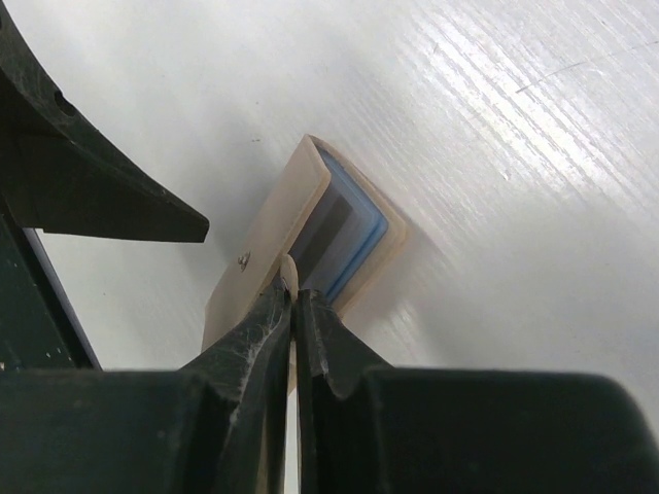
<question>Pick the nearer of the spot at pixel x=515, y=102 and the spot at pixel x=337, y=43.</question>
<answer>The spot at pixel x=515, y=102.</answer>
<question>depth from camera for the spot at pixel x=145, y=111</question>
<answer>10.5 inches.</answer>
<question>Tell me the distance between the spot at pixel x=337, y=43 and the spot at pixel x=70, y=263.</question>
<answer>9.4 inches.</answer>
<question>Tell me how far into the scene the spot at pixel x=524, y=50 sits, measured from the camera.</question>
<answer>6.9 inches.</answer>
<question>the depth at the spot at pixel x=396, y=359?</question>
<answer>8.1 inches.</answer>
